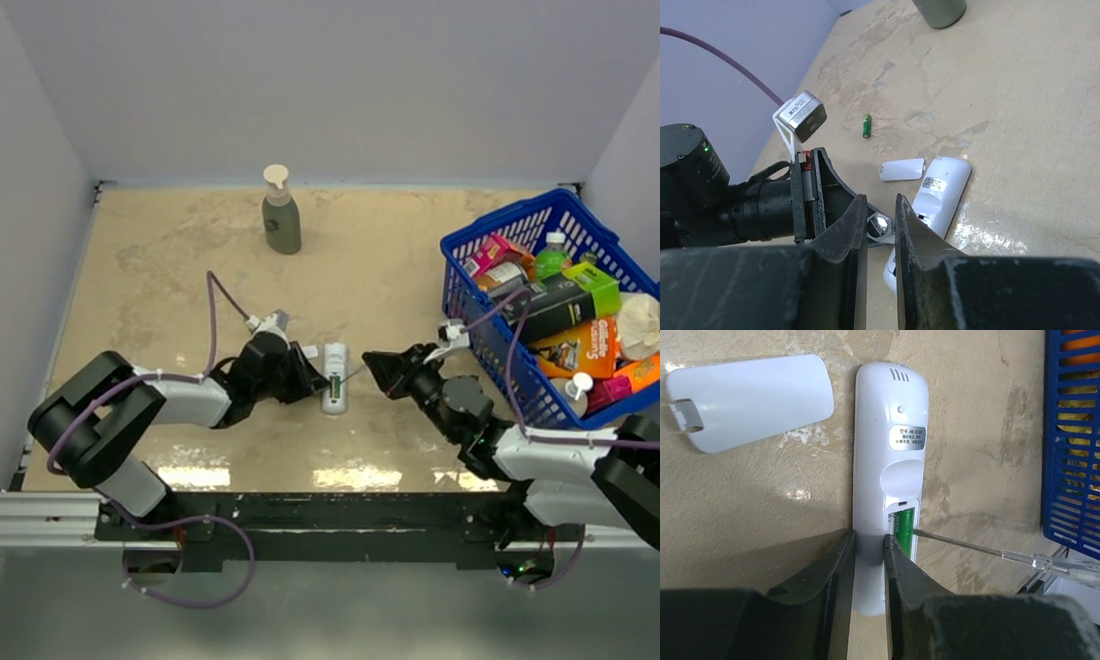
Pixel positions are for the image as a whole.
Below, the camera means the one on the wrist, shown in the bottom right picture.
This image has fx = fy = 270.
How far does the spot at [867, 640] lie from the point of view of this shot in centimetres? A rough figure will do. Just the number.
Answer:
19
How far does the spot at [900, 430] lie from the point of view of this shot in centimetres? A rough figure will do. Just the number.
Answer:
13
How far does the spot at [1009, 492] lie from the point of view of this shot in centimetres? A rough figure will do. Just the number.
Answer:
31
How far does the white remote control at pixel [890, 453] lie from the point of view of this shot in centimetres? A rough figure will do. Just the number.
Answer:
13
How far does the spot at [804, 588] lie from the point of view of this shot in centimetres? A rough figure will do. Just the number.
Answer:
8
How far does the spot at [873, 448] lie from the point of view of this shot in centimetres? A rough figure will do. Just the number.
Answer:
13
